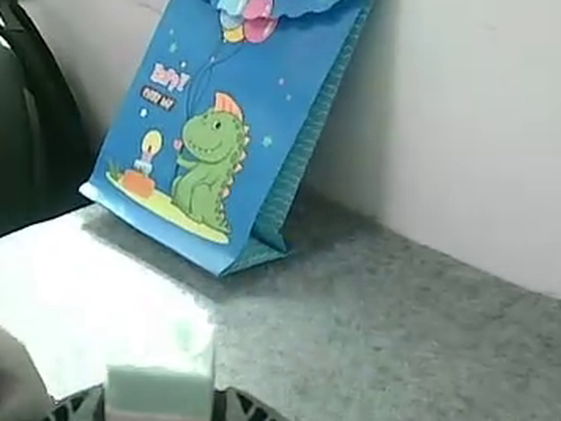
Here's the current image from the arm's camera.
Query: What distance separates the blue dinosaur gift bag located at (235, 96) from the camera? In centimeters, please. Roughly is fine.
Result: About 52 centimeters
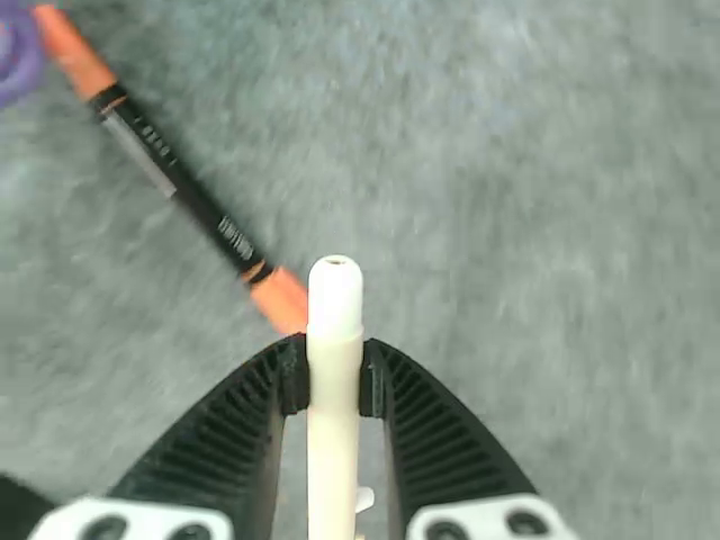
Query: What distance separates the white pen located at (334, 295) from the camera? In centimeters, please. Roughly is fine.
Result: About 11 centimeters
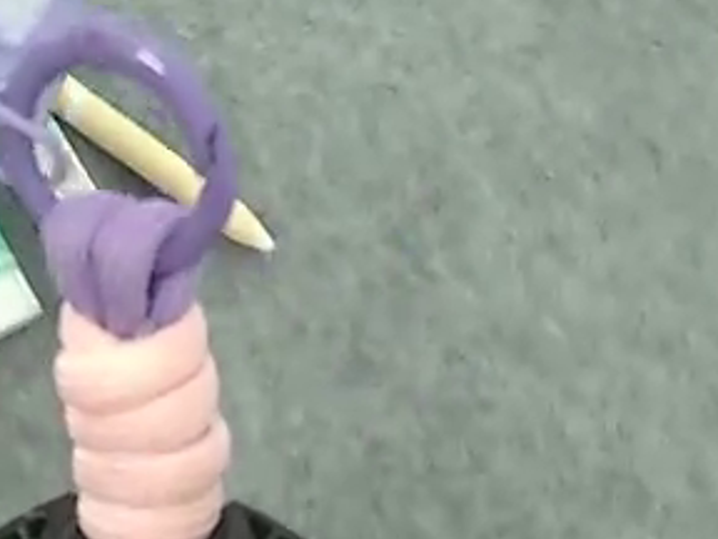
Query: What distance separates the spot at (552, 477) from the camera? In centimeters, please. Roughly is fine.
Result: About 37 centimeters
